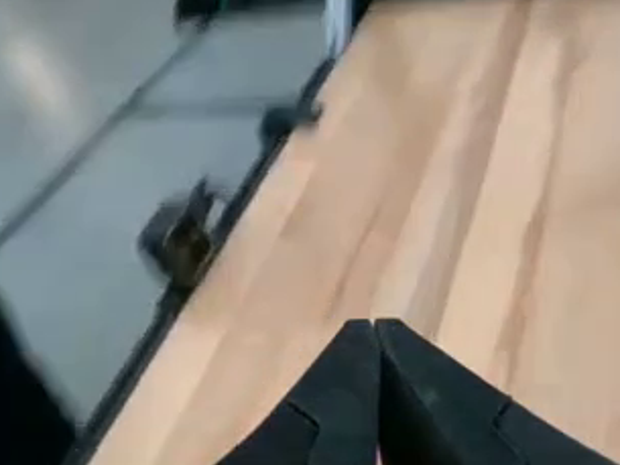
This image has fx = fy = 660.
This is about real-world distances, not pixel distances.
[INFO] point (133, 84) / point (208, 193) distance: 2580mm
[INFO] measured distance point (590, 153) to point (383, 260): 168mm
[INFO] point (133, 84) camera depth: 2902mm
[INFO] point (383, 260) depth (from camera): 447mm
